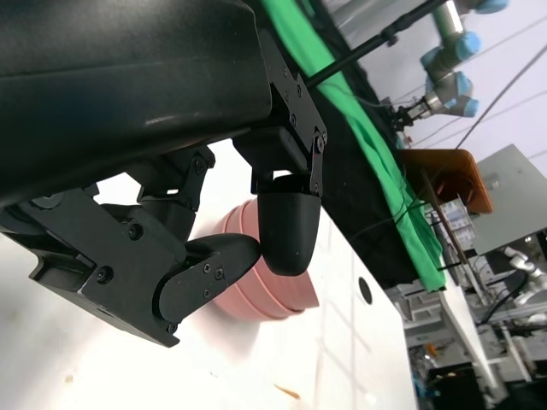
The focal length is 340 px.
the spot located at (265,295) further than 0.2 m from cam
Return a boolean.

True

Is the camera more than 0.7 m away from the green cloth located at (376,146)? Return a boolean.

True

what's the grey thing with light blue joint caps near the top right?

It's a robot arm.

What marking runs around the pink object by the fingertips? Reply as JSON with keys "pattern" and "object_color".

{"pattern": "ridged bands", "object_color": "pink"}

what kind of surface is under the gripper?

A white tabletop

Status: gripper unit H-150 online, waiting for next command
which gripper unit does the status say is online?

The status says unit H-150 is online.

